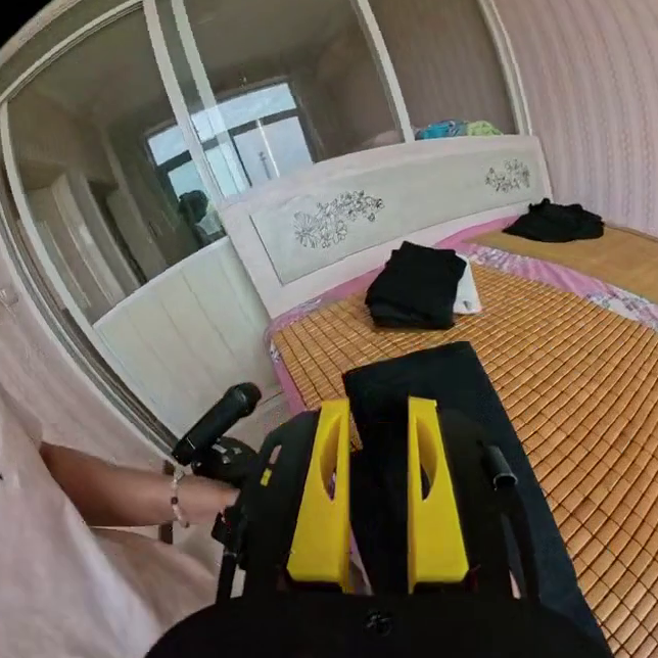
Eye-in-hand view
For the surface at (158, 419) versus the surface at (173, 205), closer to the camera is the surface at (173, 205).
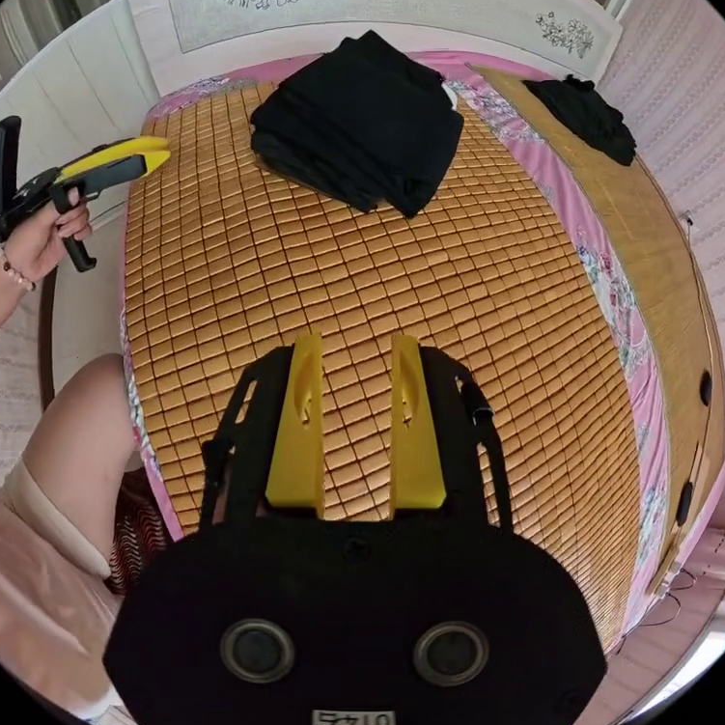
For the surface at (510, 168) versus the surface at (552, 457), closer to the camera is the surface at (552, 457).
